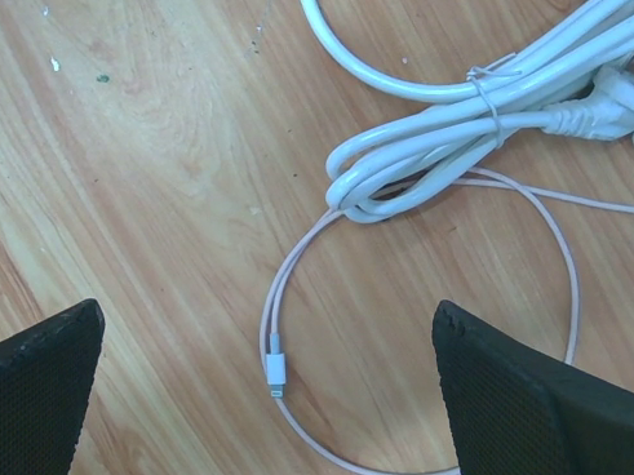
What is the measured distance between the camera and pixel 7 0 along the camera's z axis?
0.264 metres

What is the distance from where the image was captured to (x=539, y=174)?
10.60 inches

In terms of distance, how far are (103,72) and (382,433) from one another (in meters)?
0.223

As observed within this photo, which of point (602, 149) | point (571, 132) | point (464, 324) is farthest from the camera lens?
point (602, 149)

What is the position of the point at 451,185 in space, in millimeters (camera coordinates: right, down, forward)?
(64, -25, 269)

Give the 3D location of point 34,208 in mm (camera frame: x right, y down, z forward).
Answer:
(-141, -14, 269)

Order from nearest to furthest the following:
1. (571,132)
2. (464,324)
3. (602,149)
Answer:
1. (464,324)
2. (571,132)
3. (602,149)

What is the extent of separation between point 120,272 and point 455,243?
0.538ft

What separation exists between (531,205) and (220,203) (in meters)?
0.149

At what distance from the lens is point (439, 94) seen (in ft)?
0.778

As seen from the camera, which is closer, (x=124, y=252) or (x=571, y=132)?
(x=571, y=132)

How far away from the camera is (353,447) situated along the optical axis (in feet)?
0.902

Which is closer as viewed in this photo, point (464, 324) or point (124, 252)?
point (464, 324)

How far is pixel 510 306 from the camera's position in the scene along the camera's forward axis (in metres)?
0.272

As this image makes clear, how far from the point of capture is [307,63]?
266 mm

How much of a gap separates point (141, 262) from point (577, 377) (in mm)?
219

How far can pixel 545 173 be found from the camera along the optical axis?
26.9cm

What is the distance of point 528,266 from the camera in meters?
0.271

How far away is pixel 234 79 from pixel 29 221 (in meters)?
0.124

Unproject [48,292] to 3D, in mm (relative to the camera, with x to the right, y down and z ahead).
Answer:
(-135, 27, 270)

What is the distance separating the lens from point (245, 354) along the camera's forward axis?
0.893ft

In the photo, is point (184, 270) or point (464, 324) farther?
point (184, 270)

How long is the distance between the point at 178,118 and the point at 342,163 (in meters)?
0.085
